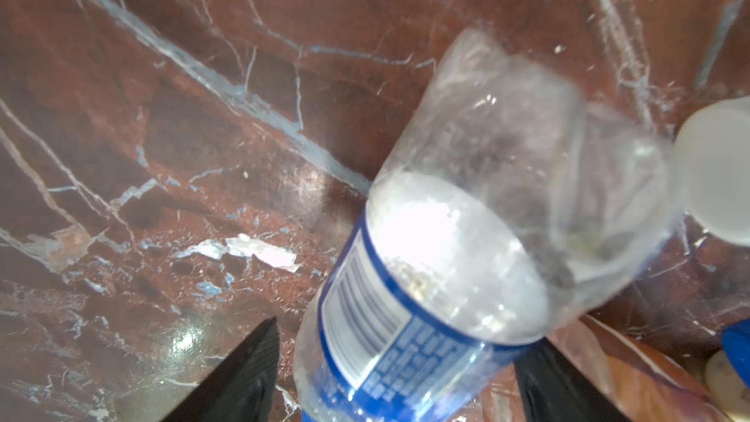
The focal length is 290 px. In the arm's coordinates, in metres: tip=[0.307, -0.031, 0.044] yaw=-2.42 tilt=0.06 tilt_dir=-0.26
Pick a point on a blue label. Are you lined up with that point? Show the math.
Blue label: pixel (406, 369)
Going straight down, the gripper lands at: (392, 339)
Gap right in the image ~ 0.004 m
Gap up in the image ~ 0.014 m, after correcting for the viewing angle (in raw pixels, the point is below the landing spot)
Image right, in the arm's axes = (cos(yaw), sin(yaw)) = (cos(-2.42), sin(-2.42)) = (-0.751, -0.661)
Image up, in the arm's axes = (-sin(yaw), cos(yaw)) = (0.661, -0.751)
Move = gap right * image right + gap up * image up = 0.004 * (-0.751, -0.661) + 0.014 * (0.661, -0.751) = (0.006, -0.013) m
New position = tip + move = (0.307, -0.031) + (0.006, -0.013) = (0.313, -0.044) m
Distance to move = sqrt(0.006**2 + (-0.013)**2) = 0.014 m
Lined up (within 0.02 m)? 0.014 < 0.02, so yes
